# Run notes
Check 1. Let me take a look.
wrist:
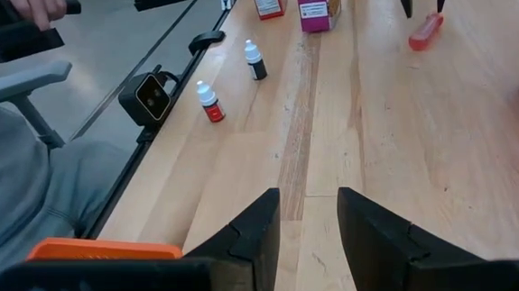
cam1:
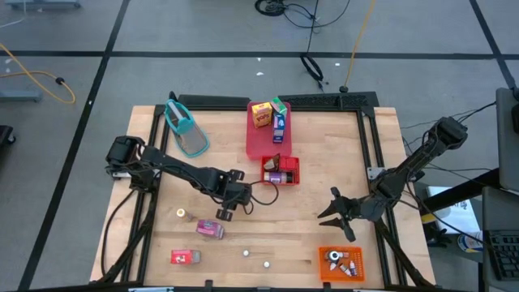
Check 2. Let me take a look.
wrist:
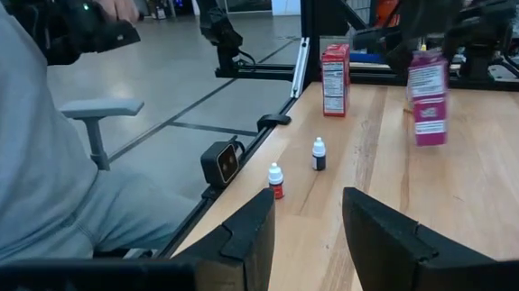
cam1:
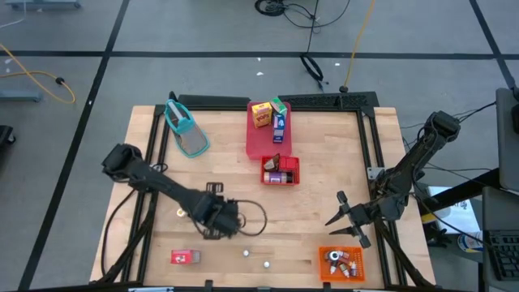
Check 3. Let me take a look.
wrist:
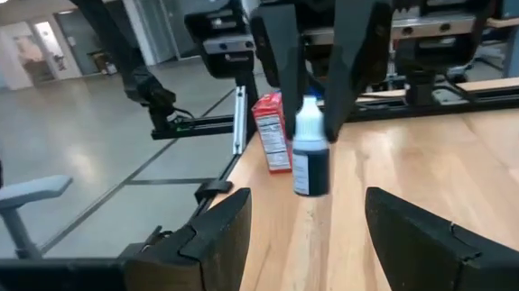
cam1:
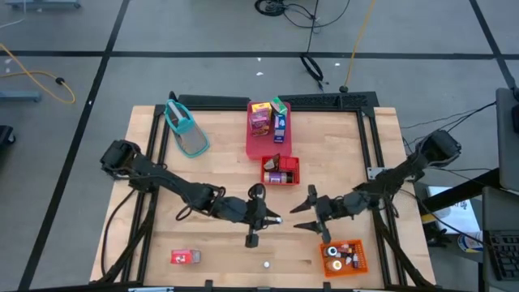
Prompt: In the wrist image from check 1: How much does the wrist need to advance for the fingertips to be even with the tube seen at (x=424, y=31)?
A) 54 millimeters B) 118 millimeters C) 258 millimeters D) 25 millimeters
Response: C

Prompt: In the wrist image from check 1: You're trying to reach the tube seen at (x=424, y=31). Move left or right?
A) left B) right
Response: B

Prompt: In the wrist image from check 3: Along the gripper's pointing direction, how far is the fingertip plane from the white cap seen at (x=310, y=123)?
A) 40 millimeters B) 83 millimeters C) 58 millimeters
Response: A

